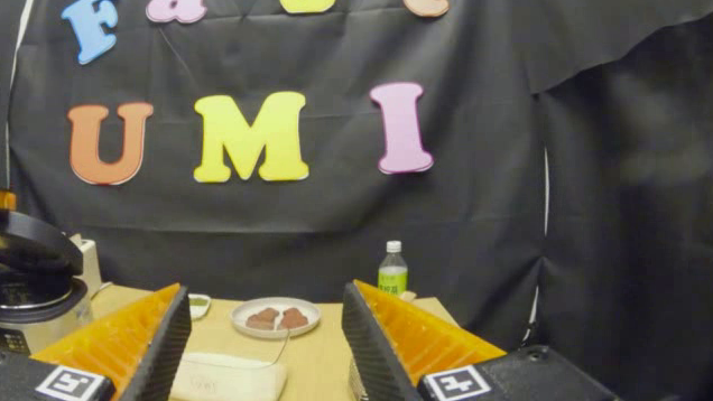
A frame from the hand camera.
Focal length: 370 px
Q1. Distance of the surface at [278, 27] from the lens?
1) 98.6 centimetres
2) 216.2 centimetres
A1. 1) 98.6 centimetres

Q2. Range to the surface at [51, 5]?
1) 79.7 centimetres
2) 37.2 centimetres
A2. 1) 79.7 centimetres

Q3. Checking: how far is the surface at [333, 120] from my camera right now?
1) 38.4 centimetres
2) 104.0 centimetres
3) 63.2 centimetres
A3. 2) 104.0 centimetres

Q4. What's the depth of the surface at [200, 375] in this frame?
1) 77.5 centimetres
2) 39.4 centimetres
3) 55.3 centimetres
4) 108.8 centimetres
A4. 2) 39.4 centimetres

Q5. Could you estimate how far the surface at [214, 18] is from the camera?
1) 94.6 centimetres
2) 44.9 centimetres
A5. 1) 94.6 centimetres

Q6. Please estimate how far the surface at [278, 27] lies from the surface at [333, 120].
1) 83.8 centimetres
2) 17.6 centimetres
3) 38.4 centimetres
4) 8.1 centimetres
A6. 3) 38.4 centimetres

Q7. Please report the distance between the lens and the surface at [224, 273].
1) 100.8 centimetres
2) 50.7 centimetres
3) 25.5 centimetres
A7. 1) 100.8 centimetres

Q8. Depth reading at the surface at [93, 145]?
1) 141.8 centimetres
2) 224.3 centimetres
3) 89.7 centimetres
4) 56.7 centimetres
A8. 3) 89.7 centimetres

